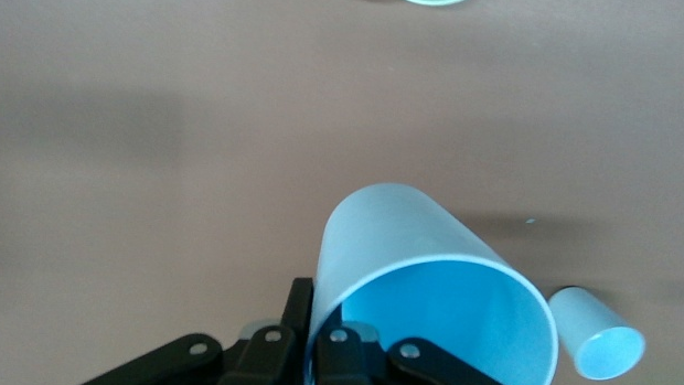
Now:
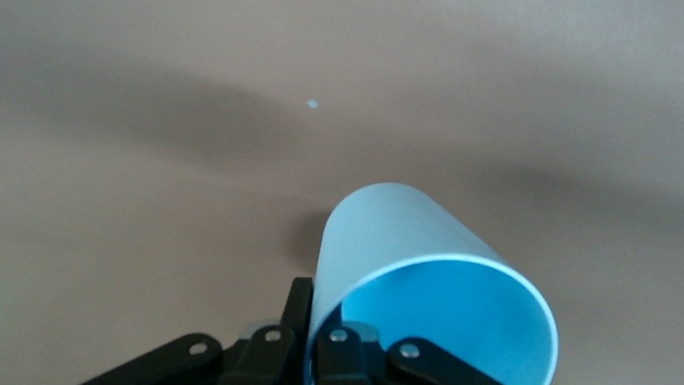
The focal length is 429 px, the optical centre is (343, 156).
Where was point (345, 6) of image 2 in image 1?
[553, 153]
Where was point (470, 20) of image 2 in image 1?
[641, 142]
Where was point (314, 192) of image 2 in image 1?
[533, 278]
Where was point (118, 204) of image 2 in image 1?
hidden
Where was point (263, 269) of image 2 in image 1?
hidden
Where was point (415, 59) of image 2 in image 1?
[603, 175]
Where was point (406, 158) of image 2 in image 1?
[599, 241]
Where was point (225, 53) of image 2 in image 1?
[470, 201]
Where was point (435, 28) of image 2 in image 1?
[616, 153]
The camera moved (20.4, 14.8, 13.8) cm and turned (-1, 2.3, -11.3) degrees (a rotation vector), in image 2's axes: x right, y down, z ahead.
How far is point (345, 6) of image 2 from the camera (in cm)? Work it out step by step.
In image 1: (553, 153)
Lens distortion: small
Without the rotation = (553, 153) rotated by (1, -2.3, 11.3) degrees = (529, 184)
Shift in x = 529 - 345 = 184 px
Pixels from centre = 529 - 343 = 186 px
Depth = (focal length * move right - pixels from centre * move ahead) / shift = (429 * 20.4 - 186 * 13.8) / 184 = (8751.6 - 2566.8) / 184 = 6184.8 / 184 = 33.6 cm
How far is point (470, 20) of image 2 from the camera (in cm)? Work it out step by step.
In image 1: (641, 142)
Lens distortion: small
Without the rotation = (641, 142) rotated by (1, -2.3, 11.3) degrees = (614, 190)
Shift in y = 190 - 20 = 170 px
Pixels from centre = 190 - 156 = 34 px
Depth = (focal length * move down - pixels from centre * move ahead) / shift = (429 * 14.8 - 34 * 13.8) / 170 = (6349.2 - 469.2) / 170 = 5880 / 170 = 34.6 cm
